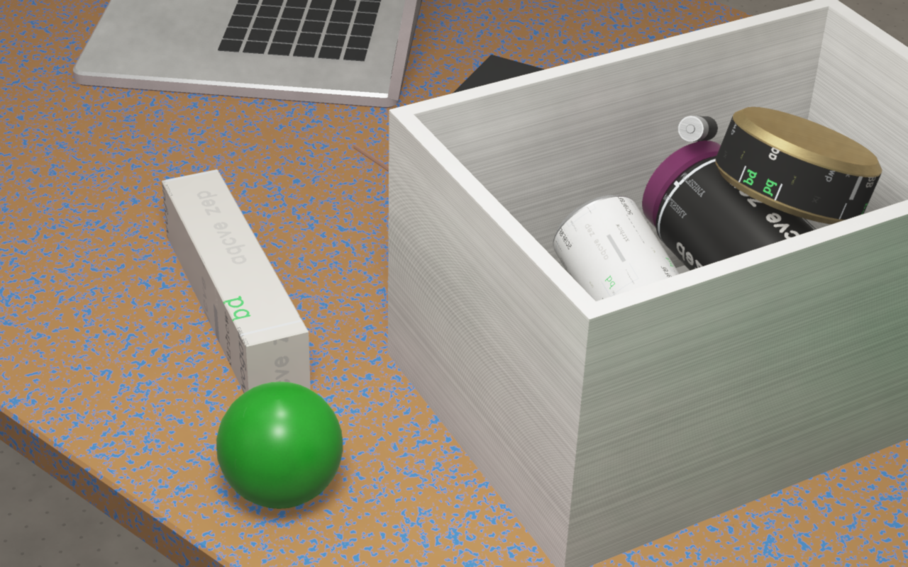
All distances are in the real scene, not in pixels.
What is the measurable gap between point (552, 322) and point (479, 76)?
0.326 meters

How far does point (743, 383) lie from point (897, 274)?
9.9 centimetres

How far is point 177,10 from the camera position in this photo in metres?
1.299

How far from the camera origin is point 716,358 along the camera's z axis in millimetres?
818

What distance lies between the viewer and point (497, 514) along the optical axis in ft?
2.926

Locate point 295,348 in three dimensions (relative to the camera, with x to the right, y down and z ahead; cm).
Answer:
(-9.0, 3.7, 94.3)

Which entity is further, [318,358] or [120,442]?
[318,358]

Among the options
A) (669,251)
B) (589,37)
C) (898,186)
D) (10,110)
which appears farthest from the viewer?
(589,37)

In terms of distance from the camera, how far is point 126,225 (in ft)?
3.579

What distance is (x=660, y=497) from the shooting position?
860 millimetres

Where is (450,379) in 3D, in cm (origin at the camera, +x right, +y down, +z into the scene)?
(-0.2, 5.3, 92.0)

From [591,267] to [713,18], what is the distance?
1.607ft

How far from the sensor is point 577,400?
787 millimetres

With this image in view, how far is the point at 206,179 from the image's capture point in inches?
41.60

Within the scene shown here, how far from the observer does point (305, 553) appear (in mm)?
865

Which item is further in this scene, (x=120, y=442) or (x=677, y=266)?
(x=677, y=266)

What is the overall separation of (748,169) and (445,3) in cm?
52.2
